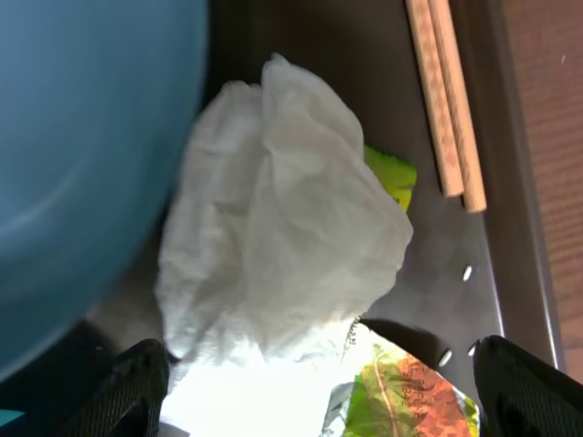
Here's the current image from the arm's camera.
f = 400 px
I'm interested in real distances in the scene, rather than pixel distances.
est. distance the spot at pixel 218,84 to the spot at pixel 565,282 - 16.1 centimeters.
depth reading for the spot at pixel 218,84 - 14.6 centimeters.
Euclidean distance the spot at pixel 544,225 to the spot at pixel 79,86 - 18.4 centimeters.
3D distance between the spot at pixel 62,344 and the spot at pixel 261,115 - 10.8 centimeters.
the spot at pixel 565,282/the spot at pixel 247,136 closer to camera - The spot at pixel 247,136.
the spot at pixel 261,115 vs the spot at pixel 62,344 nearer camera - The spot at pixel 261,115.
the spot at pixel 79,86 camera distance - 14.1 centimeters.
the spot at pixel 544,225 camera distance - 15.5 centimeters.
